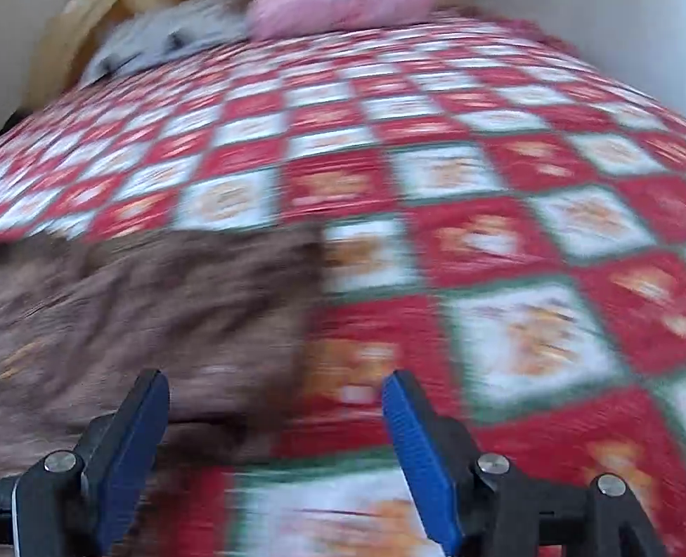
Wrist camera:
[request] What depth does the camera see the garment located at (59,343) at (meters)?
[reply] 0.221 m
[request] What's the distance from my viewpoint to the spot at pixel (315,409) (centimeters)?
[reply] 18.3 cm
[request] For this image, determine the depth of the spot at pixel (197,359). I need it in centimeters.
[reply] 20.2 cm
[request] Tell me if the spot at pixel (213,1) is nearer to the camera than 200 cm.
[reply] yes
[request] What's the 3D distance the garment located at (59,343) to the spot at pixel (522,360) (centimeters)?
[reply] 25.9 cm
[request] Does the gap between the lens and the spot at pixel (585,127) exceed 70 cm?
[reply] no
